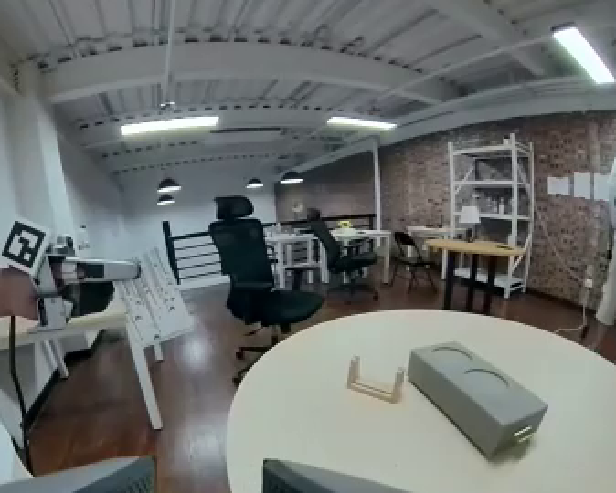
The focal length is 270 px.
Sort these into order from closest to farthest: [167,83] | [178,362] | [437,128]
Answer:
[178,362] < [167,83] < [437,128]

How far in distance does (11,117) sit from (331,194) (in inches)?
223.30

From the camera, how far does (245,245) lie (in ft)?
6.074

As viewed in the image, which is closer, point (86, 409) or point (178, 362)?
point (86, 409)

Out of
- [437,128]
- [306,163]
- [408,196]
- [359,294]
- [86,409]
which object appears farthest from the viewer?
[306,163]

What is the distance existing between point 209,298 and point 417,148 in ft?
14.281

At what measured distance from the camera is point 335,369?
0.583 m

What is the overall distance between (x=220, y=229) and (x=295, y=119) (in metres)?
3.978

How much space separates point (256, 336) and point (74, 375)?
5.256 feet

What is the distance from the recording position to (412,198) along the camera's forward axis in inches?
210.09

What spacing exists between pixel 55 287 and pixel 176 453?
1133 mm

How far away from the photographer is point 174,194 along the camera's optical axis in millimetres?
4986

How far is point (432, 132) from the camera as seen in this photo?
479.1cm

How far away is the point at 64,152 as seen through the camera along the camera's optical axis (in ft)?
8.675

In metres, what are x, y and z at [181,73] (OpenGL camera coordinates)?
(-1.109, 1.819, -2.548)

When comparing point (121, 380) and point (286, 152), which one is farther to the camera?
point (286, 152)

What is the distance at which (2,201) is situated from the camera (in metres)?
1.218

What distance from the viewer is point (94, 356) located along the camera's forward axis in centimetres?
177.2

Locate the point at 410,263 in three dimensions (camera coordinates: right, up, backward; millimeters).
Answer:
(1379, -195, -3917)

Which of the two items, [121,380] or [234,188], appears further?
[234,188]

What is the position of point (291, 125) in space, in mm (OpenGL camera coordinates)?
(-211, 2182, -5142)

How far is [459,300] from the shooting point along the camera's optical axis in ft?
10.335

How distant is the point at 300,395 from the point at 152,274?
1.174 ft
